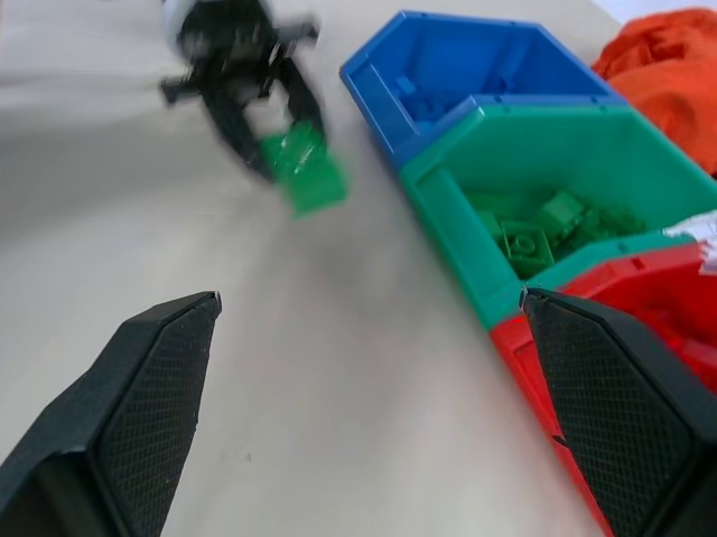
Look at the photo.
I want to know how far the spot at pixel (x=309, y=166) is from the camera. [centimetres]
It's about 24.9 cm away.
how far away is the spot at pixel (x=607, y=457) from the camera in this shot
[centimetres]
Depth: 7.1 cm.
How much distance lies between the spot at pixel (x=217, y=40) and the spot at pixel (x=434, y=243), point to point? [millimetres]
approx 174 mm
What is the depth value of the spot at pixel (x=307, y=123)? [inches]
It's roughly 10.1 in from the lens.
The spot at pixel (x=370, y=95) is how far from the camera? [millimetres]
Depth: 326 mm.
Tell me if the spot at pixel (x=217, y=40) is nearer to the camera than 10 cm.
No
